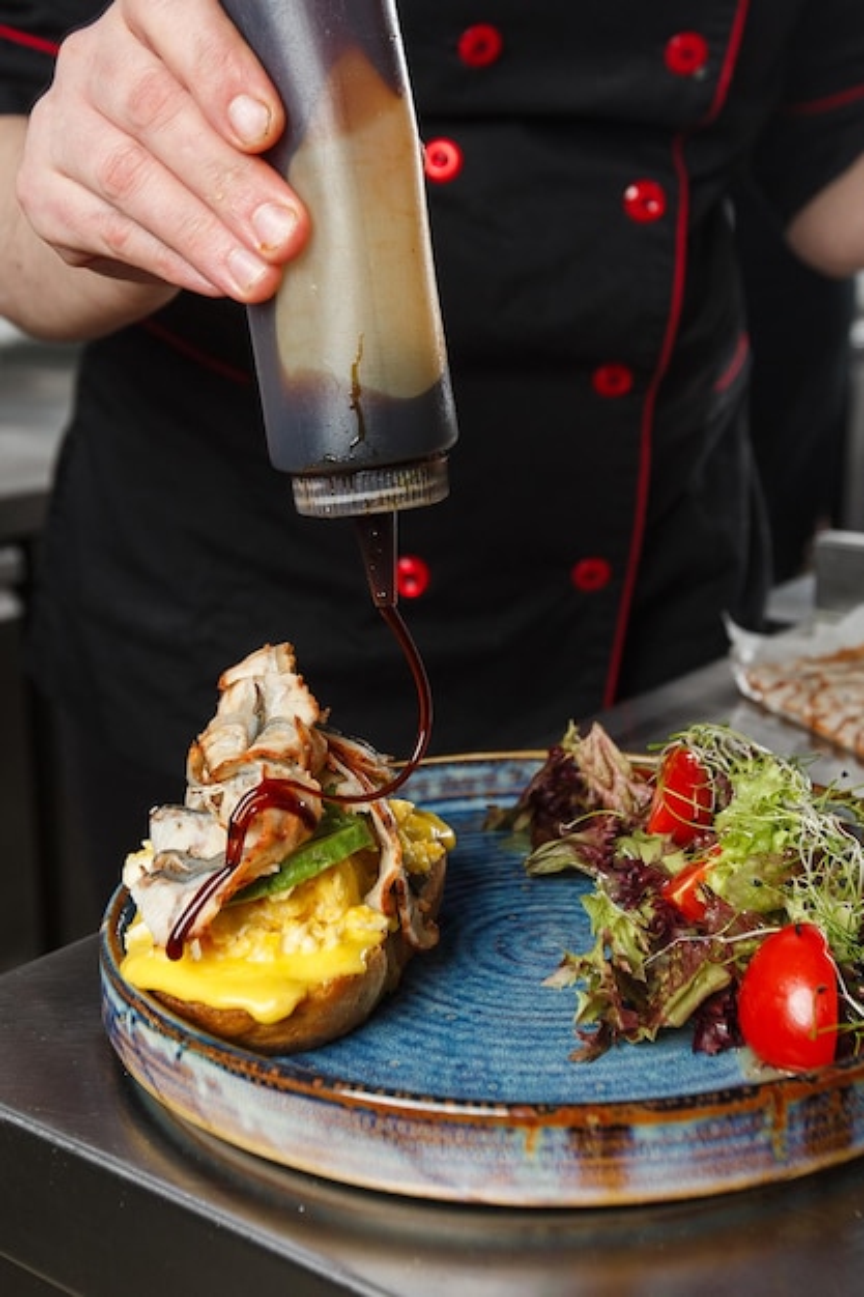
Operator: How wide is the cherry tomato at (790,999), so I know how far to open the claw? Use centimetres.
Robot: 2.9 cm.
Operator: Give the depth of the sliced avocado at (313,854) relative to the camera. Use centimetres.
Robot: 85.4 cm.
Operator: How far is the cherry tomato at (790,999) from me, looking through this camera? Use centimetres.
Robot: 81.5 cm.
